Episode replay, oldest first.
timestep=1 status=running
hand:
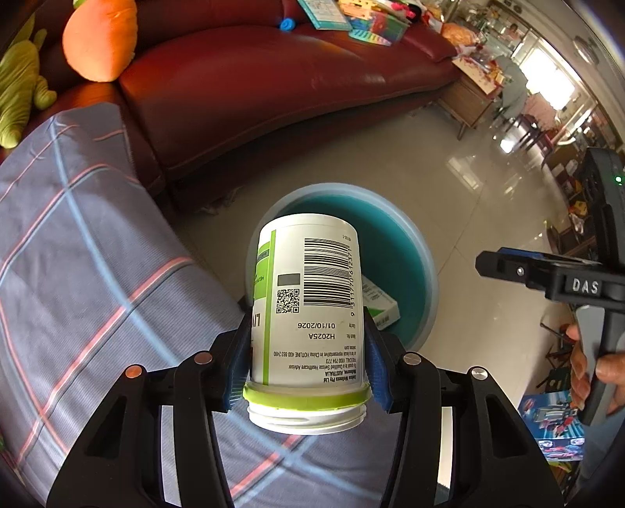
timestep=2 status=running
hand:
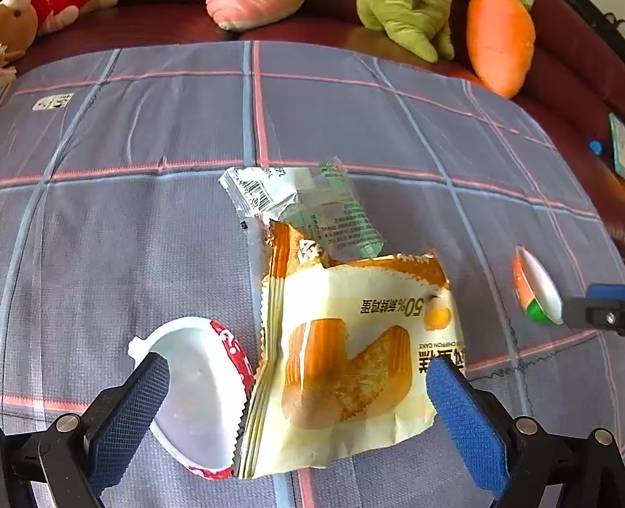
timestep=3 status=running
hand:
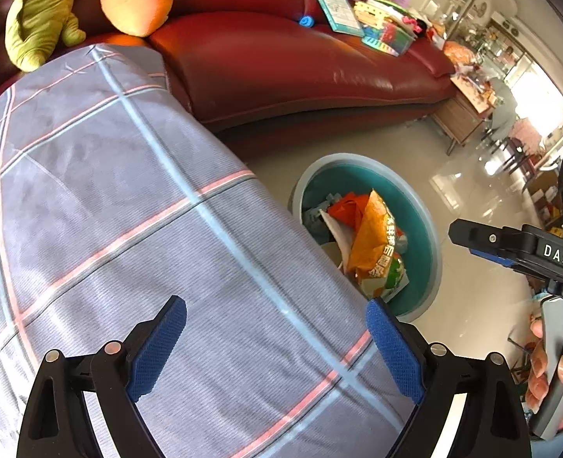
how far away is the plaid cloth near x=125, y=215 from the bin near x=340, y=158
265 mm

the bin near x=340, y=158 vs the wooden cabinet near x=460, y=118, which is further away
the wooden cabinet

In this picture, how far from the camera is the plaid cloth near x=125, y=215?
135 mm

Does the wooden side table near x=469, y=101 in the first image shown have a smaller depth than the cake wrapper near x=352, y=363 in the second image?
no

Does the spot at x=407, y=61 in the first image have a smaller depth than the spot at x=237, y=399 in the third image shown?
no

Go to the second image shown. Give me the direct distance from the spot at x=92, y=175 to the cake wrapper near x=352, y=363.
217 mm

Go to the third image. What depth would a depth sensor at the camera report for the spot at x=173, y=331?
87 mm

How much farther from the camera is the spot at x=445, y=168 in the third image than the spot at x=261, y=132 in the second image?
1095 mm

